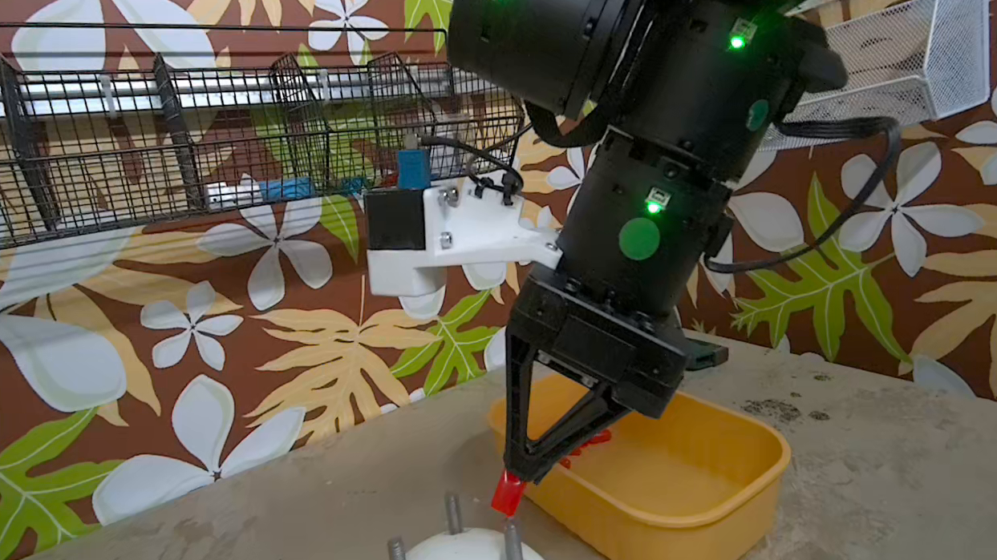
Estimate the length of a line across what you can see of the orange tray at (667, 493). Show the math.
Physical span ≈ 16.7 cm
Edges: (600, 552), (756, 420)
Span in the image = √((756 - 600)² + (552 - 420)²) = 204 px
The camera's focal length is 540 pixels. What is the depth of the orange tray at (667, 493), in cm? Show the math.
Distance from the camera = focal length × physical span / span in the image = 540 × 16.7 / 204 = 44.2 cm
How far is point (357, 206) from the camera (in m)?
0.692
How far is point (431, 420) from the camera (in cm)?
66.6
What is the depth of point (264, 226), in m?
0.629
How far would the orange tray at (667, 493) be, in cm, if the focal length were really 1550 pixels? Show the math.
Distance from the camera = focal length × physical span / span in the image = 1550 × 16.7 / 204 = 126.9 cm
